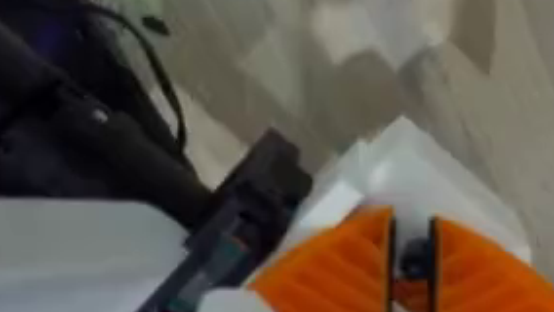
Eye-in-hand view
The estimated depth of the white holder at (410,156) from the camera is 19.9 cm.
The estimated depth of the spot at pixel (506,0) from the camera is 33.0 cm.
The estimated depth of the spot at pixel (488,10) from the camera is 33.4 cm.
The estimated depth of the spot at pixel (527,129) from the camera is 34.7 cm.
